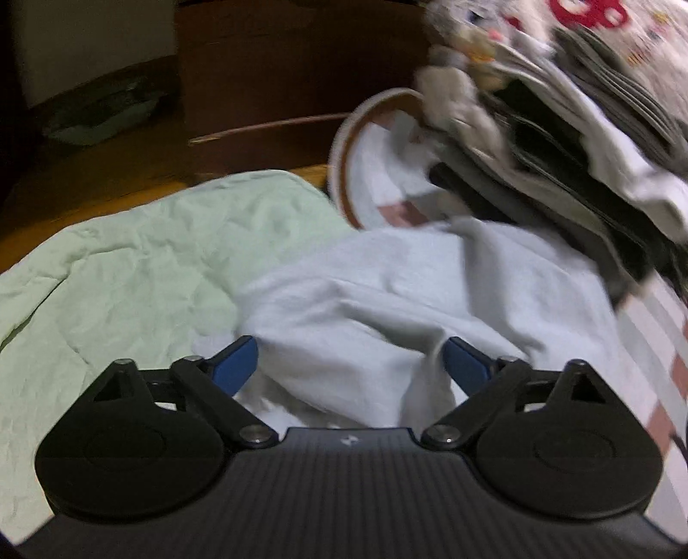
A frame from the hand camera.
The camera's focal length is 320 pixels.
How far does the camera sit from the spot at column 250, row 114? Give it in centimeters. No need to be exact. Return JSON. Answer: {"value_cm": 39}
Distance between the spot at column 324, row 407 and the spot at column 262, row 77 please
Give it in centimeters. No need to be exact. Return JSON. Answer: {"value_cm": 39}
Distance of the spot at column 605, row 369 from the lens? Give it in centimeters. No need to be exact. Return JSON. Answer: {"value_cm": 14}
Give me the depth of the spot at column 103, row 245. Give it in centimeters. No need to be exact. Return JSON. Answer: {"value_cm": 29}
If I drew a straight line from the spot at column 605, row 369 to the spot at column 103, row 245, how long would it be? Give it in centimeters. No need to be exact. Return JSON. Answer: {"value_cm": 47}
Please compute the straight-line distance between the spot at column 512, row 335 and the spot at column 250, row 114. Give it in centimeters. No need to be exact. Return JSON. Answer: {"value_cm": 40}
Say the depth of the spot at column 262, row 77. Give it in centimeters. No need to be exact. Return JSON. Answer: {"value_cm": 36}
